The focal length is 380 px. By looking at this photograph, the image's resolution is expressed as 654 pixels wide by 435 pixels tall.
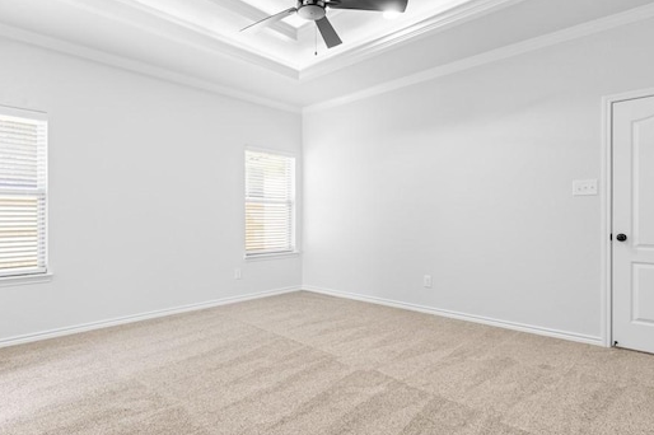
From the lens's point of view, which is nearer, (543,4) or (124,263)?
(543,4)

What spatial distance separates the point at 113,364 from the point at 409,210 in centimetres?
335

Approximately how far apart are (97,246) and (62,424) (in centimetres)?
212

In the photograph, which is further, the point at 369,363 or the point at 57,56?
the point at 57,56

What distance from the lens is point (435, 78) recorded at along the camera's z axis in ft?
14.3

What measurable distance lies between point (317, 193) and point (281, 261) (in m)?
1.12

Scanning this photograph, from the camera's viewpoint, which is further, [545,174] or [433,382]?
[545,174]

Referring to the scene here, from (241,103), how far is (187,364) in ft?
11.2

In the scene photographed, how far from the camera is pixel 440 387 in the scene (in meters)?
2.49

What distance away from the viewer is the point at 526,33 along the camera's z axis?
3.54 meters

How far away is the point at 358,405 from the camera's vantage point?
2250 mm

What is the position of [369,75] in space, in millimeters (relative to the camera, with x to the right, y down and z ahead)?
(497, -1654, 4531)

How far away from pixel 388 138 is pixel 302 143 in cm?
155

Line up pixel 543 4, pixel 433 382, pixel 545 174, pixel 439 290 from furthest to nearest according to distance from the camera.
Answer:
pixel 439 290 > pixel 545 174 > pixel 543 4 > pixel 433 382

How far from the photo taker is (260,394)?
2.38m

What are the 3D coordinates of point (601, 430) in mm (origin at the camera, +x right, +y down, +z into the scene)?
(1424, 1109, 1992)

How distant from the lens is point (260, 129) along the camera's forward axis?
529cm

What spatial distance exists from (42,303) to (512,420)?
12.7 ft

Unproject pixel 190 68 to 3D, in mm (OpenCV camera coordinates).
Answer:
(-1513, -1649, 4261)

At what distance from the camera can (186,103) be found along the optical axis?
4.51 metres

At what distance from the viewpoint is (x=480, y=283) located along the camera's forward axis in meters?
4.02

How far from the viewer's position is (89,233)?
3.74 m

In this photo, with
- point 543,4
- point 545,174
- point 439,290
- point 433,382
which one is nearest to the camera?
point 433,382
